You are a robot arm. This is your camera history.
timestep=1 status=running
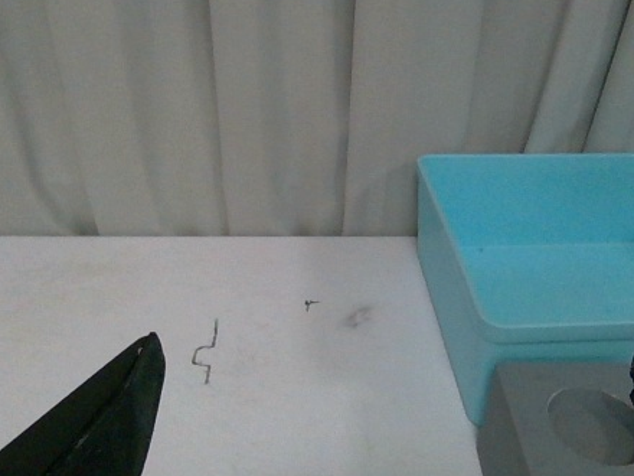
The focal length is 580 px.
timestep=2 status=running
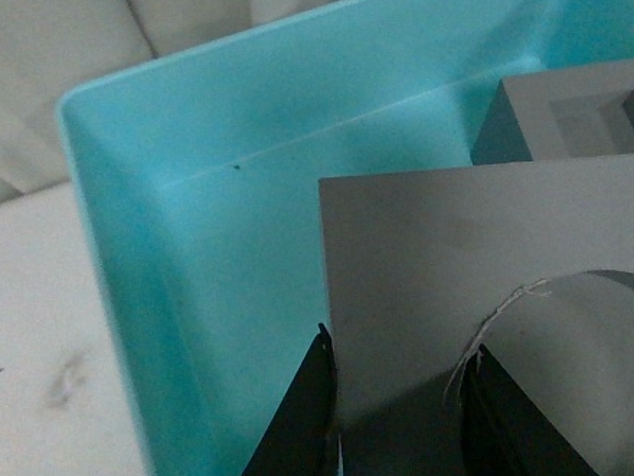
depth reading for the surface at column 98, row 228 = 26 cm
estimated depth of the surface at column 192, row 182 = 37 cm
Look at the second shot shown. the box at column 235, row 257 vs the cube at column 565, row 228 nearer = the cube
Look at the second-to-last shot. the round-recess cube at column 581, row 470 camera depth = 28 cm
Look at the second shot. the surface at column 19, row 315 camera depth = 35 cm
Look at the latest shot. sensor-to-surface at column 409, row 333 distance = 9 cm
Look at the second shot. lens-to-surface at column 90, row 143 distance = 29 cm
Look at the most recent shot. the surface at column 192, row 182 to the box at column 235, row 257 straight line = 6 cm
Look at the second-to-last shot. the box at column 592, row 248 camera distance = 58 cm
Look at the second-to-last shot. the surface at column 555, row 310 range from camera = 50 cm
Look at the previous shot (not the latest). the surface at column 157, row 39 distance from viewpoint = 47 cm
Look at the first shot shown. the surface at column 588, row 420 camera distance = 32 cm
